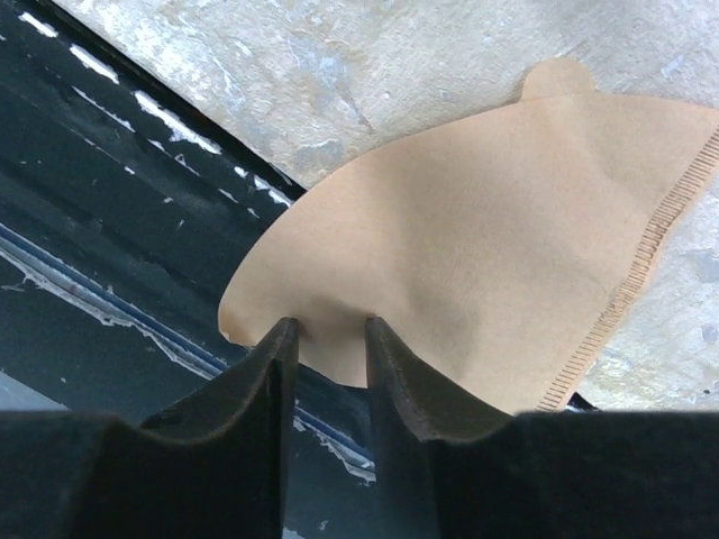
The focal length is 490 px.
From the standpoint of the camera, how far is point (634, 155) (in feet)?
0.43

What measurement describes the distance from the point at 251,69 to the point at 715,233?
13.3 centimetres

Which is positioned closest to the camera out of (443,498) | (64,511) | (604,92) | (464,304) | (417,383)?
(64,511)

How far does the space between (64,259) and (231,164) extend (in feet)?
0.20

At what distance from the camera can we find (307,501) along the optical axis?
18.2 centimetres

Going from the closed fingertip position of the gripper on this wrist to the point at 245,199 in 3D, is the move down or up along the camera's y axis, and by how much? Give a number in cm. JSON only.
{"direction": "up", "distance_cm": 3.7}

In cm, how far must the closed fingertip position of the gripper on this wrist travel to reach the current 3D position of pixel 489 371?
5.2

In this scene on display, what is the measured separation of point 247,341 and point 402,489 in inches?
3.65

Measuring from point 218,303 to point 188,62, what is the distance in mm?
69

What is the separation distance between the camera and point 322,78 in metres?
0.12

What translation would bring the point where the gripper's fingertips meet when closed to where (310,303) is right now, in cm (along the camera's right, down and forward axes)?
(-0.6, -0.7, -0.4)

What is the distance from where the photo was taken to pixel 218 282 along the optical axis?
146mm

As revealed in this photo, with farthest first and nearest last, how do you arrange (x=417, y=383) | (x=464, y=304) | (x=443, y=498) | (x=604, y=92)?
(x=464, y=304) > (x=604, y=92) > (x=417, y=383) > (x=443, y=498)

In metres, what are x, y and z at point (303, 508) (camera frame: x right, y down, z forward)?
(-0.021, 0.091, 0.183)

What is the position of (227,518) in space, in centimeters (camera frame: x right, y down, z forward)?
(-1.7, 3.1, 6.0)

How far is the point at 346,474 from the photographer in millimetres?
175

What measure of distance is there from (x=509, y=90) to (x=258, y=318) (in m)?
0.09

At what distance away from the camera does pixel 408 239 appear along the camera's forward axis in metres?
0.14

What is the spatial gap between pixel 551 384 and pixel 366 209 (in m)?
0.08

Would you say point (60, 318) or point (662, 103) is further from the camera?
point (60, 318)

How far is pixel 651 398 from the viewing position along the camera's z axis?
16.5 cm

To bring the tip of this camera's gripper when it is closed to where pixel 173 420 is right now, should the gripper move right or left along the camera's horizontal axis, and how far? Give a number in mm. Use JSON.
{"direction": "left", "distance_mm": 19}

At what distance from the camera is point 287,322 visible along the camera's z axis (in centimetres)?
13.7

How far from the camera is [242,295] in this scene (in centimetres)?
14.6

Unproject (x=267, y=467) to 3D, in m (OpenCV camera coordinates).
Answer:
(-0.016, 0.034, 0.082)

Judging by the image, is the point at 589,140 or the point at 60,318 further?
the point at 60,318

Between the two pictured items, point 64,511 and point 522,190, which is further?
point 522,190
